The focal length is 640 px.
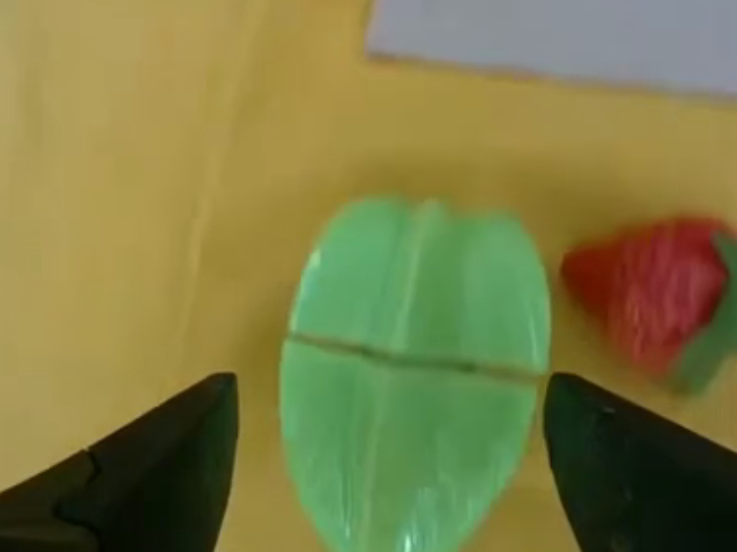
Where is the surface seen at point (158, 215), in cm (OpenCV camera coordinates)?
(-5.5, -1.6, 16.3)

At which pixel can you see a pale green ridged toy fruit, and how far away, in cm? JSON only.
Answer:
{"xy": [415, 403], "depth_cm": 11.2}

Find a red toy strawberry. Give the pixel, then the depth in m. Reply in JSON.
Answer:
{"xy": [661, 299], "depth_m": 0.119}

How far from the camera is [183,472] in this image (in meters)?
0.079

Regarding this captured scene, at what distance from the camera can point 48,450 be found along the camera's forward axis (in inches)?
6.25

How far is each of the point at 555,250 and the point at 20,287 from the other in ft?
0.451

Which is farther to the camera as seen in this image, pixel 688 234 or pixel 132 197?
pixel 132 197

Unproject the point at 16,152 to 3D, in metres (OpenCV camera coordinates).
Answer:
(-0.098, -0.034, 0.172)

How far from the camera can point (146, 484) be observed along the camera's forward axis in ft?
0.222

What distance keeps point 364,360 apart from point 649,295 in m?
0.055

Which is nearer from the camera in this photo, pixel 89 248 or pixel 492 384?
pixel 492 384

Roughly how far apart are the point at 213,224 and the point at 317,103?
40 millimetres

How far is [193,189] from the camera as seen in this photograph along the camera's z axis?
16.2cm

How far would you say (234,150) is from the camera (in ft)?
0.530

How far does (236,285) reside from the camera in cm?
15.7

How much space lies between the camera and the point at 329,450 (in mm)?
117

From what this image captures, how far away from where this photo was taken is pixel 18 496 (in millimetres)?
63

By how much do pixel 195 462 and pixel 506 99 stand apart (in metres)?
0.111
